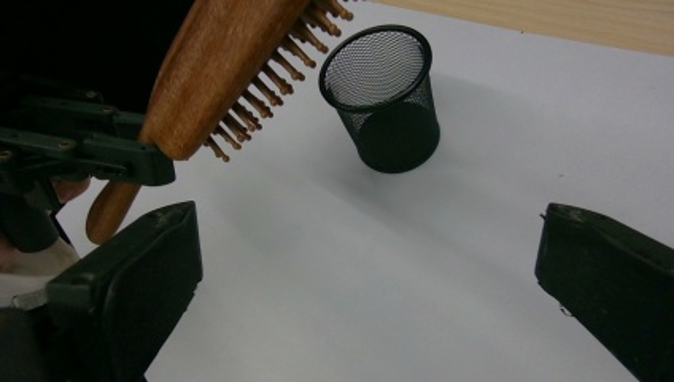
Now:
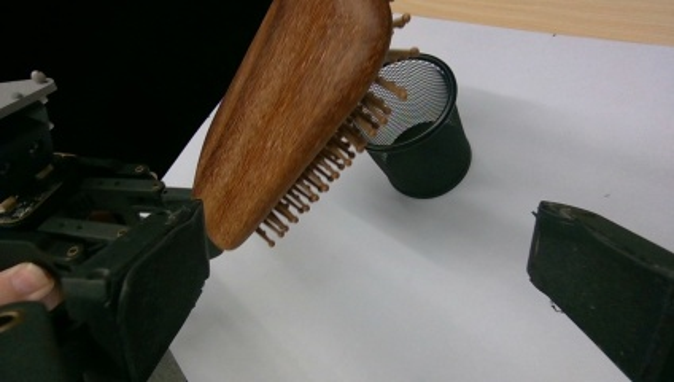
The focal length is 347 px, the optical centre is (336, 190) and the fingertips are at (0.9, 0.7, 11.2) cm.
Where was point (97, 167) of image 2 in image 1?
[41, 86]
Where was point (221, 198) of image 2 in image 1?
[173, 104]
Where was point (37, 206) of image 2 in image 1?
out of view
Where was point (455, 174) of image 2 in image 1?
[423, 150]
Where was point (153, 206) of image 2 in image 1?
[103, 131]
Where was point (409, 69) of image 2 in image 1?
[387, 40]
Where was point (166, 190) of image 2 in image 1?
[117, 113]
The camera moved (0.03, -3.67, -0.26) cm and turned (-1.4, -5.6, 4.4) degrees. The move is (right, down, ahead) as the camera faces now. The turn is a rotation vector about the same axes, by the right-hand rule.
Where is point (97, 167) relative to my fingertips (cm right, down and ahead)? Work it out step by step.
Same point in image 1: (41, 86)
Lens distortion: small
With the camera's turn undone = (41, 86) rotated by (1.4, 5.6, -4.4) degrees = (87, 105)
Disparity in y = 105 - 167 = -62 px
Pixels from centre = 105 - 190 = -85 px
Depth = (focal length · move down - pixels from centre · move ahead) / disparity = (347 · (-3.67) - (-85) · (-0.26)) / (-62) = (-1273.49 - 22.1) / (-62) = -1295.59 / (-62) = 20.9 cm
Right of the camera ≈ -14.6 cm
Down from the camera ≈ -1.4 cm
Offset = (right, down, depth) - fingertips = (-14.6, -1.4, 20.9) - (0.9, 0.7, 11.2) = (-15.5, -2.1, 9.7) cm
If I closed now, would that point be between the fingertips? no
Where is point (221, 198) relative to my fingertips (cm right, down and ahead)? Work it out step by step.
Same point in image 1: (173, 104)
Lens distortion: small
With the camera's turn undone = (173, 104) rotated by (1.4, 5.6, -4.4) degrees = (206, 110)
Disparity in y = 110 - 198 = -88 px
Pixels from centre = 110 - 190 = -80 px
Depth = (focal length · move down - pixels from centre · move ahead) / disparity = (347 · (-3.67) - (-80) · (-0.26)) / (-88) = (-1273.49 - 20.8) / (-88) = -1294.29 / (-88) = 14.7 cm
Right of the camera = (x - centre x) · depth / focal length = (221 - 336) · 14.7 / 347 = -4.9 cm
Down from the camera = (y - centre y) · depth / focal length = (198 - 190) · 14.7 / 347 = 0.3 cm
Offset = (right, down, depth) - fingertips = (-4.9, 0.3, 14.7) - (0.9, 0.7, 11.2) = (-5.8, -0.4, 3.5) cm
If I closed now, would that point be between the fingertips? no
